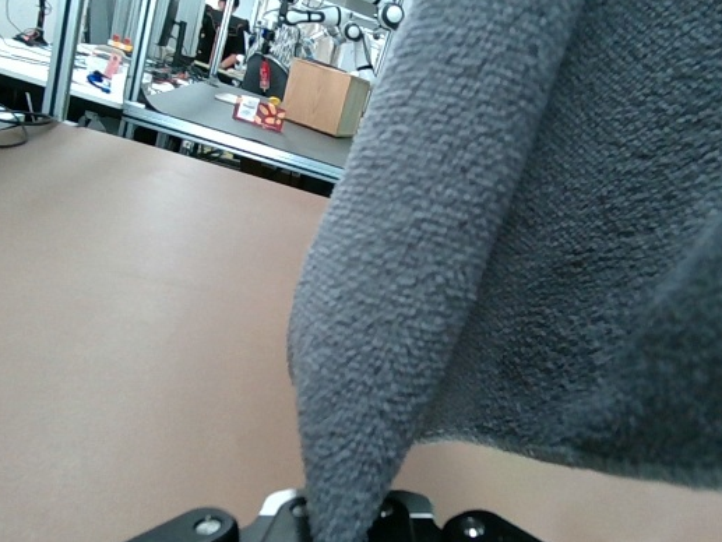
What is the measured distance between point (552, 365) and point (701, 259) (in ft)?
0.136

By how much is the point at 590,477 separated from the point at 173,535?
22.38 inches

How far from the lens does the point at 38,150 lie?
102.1 cm

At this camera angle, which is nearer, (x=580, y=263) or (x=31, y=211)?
(x=580, y=263)

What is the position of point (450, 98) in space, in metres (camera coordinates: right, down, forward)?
(0.018, -0.034, 0.104)

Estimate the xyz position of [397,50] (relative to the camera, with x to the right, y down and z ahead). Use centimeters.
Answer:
(0.8, -4.5, 11.0)

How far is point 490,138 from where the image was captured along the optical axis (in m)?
0.104

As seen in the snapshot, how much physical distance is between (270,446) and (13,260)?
386 mm

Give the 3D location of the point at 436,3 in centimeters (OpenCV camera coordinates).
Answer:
(1.5, -5.4, 10.6)

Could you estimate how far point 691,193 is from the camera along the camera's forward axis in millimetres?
114

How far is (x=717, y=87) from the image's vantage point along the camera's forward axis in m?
0.109

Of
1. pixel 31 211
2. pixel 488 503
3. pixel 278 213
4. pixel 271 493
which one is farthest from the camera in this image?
pixel 278 213

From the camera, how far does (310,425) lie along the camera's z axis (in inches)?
4.48

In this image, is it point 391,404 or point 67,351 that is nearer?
point 391,404

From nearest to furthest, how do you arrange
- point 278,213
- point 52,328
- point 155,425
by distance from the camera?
point 155,425 < point 52,328 < point 278,213

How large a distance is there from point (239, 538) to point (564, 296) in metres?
0.091

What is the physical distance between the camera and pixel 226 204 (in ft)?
3.507

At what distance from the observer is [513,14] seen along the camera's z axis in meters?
0.101

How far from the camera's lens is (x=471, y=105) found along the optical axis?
0.340 feet

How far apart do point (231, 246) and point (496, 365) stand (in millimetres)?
774

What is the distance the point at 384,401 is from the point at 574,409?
50 millimetres

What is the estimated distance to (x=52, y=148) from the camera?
105.9 centimetres

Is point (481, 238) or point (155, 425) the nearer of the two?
point (481, 238)
